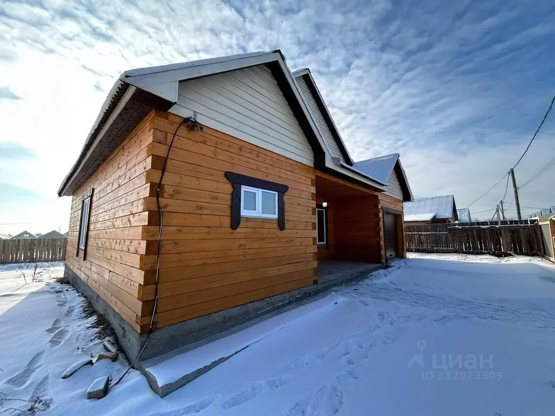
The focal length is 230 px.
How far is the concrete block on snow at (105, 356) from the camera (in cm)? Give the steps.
Edges: (96, 356), (118, 355)
Physical size ≈ 28.0 cm
Apparent size = √((118 − 96)² + (356 − 355)²) = 22 px
Depth = focal length × physical size ÷ apparent size = 230 × 28.0 ÷ 22 = 292.7 cm
